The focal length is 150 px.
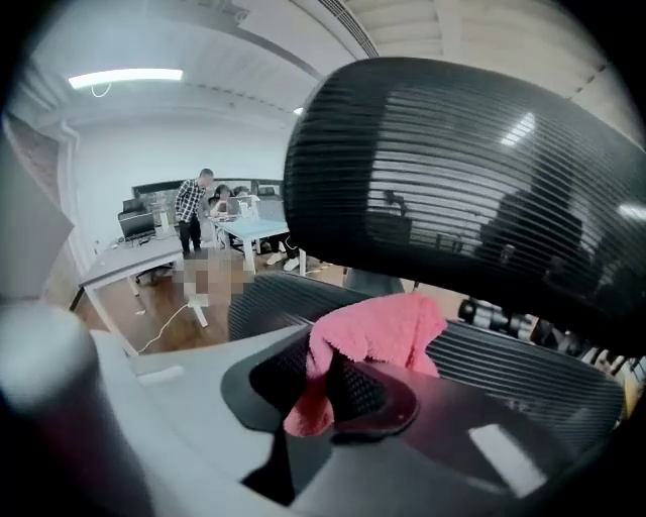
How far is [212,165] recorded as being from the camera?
7.608 feet

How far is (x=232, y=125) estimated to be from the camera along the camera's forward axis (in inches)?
88.32

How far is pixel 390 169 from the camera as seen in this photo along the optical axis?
0.211 feet

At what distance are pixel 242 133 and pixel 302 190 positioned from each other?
3837 millimetres

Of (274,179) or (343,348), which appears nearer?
(343,348)

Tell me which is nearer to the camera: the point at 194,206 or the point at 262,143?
the point at 194,206

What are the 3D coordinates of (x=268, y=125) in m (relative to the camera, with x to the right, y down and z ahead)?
(-1.067, -2.519, 2.360)

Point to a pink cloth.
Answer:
(374, 337)

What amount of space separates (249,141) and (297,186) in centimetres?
385.6

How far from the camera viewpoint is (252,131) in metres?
2.60

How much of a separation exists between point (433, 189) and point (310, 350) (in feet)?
0.38

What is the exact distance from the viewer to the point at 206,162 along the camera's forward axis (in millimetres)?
2209

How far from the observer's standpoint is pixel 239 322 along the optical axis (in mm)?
155

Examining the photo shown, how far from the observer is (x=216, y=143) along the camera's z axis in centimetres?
219.4

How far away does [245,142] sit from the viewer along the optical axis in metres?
2.60

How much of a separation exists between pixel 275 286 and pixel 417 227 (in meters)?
0.12

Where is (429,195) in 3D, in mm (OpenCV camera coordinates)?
(52, -29, 64)

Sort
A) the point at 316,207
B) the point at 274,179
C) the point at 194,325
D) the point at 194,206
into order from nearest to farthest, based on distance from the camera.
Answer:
the point at 316,207 → the point at 194,325 → the point at 194,206 → the point at 274,179
